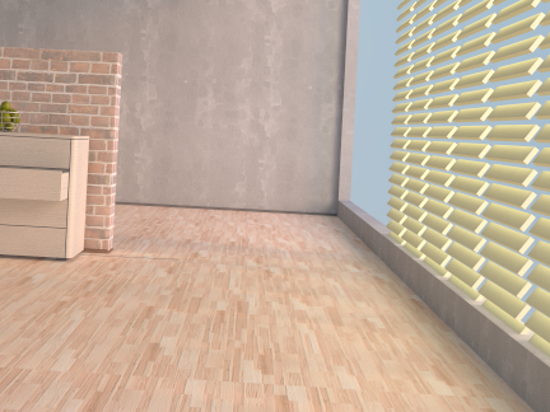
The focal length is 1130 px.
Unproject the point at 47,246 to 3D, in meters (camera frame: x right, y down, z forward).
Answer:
(-1.10, 0.20, 5.44)

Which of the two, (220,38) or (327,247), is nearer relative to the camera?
(327,247)

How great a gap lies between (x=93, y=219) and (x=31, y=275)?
1.01 m

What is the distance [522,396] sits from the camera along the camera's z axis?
3126 mm

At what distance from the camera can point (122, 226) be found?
294 inches

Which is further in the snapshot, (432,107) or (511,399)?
(432,107)

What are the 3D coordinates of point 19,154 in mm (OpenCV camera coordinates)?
(-1237, -248, 5402)

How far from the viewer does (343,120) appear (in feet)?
31.0

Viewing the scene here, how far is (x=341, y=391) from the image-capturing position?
3077 millimetres

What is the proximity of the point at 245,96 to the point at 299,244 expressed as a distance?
282 cm

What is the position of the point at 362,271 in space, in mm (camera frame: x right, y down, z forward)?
(436, 327, 5779)

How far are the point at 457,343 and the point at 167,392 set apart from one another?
1315 millimetres

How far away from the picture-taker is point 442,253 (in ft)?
15.5

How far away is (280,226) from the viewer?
8171 millimetres

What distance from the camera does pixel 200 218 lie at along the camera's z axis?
8559mm

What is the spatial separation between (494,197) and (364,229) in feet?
12.0

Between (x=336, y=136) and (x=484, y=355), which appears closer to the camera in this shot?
(x=484, y=355)

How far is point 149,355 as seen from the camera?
3373mm

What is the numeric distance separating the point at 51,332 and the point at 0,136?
201 cm

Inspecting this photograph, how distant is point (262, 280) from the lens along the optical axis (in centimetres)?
521

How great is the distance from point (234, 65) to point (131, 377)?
6.62 metres

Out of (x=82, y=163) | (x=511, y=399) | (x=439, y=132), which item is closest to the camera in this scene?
(x=511, y=399)

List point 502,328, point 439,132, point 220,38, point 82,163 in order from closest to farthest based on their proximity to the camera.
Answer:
point 502,328 < point 439,132 < point 82,163 < point 220,38
